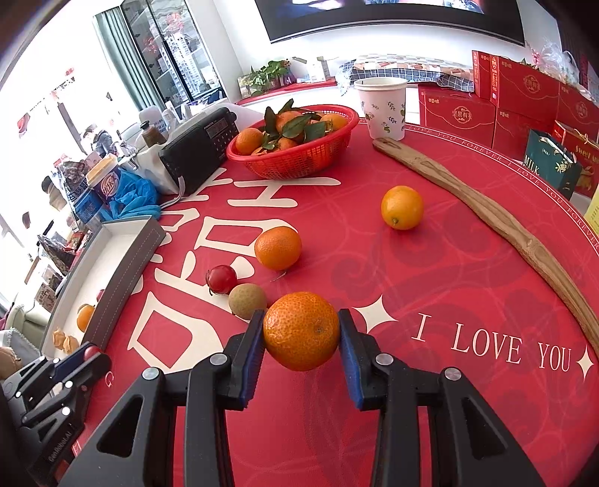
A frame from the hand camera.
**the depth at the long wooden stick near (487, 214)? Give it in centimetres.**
14.8 cm

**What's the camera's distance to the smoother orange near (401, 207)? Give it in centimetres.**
15.3 cm

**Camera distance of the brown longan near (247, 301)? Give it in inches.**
5.8 in

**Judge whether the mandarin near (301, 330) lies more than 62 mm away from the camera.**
yes

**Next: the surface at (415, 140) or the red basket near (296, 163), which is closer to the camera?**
the red basket near (296, 163)

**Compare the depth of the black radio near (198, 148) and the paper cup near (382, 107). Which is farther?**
the black radio

